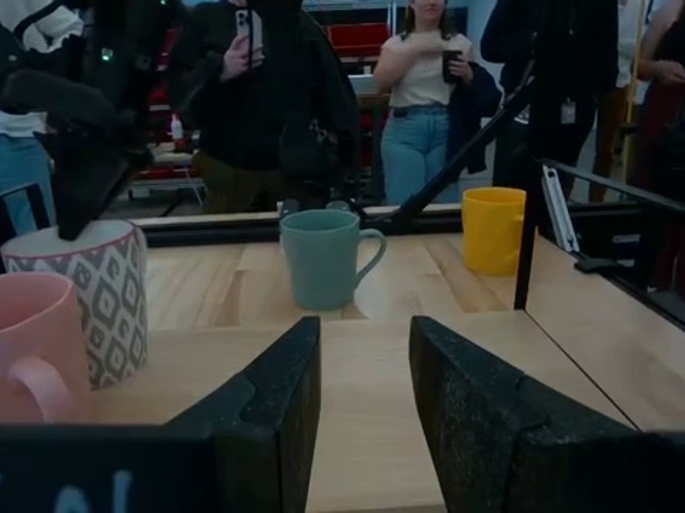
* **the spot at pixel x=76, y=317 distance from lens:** 25.0 cm
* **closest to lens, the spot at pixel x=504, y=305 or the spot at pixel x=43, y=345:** the spot at pixel x=43, y=345
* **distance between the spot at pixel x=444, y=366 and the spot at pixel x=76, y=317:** 23.5 cm
